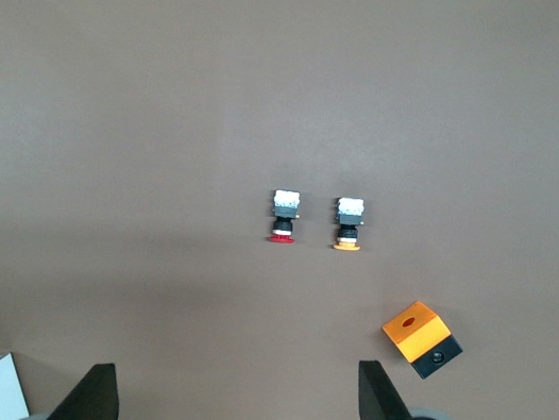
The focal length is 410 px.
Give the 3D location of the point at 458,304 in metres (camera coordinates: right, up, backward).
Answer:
(0.281, -0.149, -0.651)

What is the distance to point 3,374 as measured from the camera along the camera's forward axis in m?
0.59

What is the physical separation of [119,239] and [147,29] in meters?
0.32

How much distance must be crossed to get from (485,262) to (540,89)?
27.1cm

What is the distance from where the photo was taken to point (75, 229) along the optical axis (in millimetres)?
617

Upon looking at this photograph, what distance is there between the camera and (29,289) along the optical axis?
0.62 metres

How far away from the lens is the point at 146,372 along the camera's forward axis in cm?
63.9

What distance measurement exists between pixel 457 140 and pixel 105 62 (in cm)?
53.9

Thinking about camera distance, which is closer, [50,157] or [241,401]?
[50,157]

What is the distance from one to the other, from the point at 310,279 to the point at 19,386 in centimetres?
49.1

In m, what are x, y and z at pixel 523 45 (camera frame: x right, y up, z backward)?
(0.361, 0.244, -0.624)

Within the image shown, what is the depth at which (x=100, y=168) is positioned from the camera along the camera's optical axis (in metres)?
0.61

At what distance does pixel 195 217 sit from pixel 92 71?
0.26 meters

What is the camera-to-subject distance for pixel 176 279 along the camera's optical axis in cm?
63.0

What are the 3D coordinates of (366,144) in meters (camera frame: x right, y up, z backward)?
(0.130, 0.099, -0.627)

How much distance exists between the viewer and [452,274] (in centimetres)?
64.7

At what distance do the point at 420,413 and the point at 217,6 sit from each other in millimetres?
690

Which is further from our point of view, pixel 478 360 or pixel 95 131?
pixel 478 360

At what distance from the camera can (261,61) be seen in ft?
2.00

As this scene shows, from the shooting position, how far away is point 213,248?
0.63m
